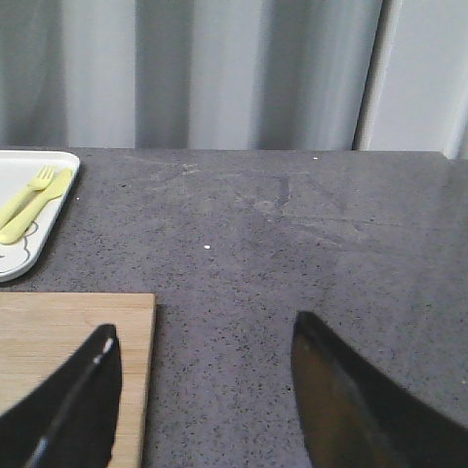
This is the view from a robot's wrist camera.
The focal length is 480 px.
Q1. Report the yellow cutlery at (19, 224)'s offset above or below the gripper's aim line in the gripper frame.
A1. Down by 10.6 centimeters

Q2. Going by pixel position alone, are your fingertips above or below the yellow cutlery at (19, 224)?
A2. Below

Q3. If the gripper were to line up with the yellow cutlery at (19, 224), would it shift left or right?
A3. Left

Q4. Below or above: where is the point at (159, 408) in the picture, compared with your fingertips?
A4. Below

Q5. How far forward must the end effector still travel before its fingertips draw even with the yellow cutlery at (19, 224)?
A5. 36.7 centimeters

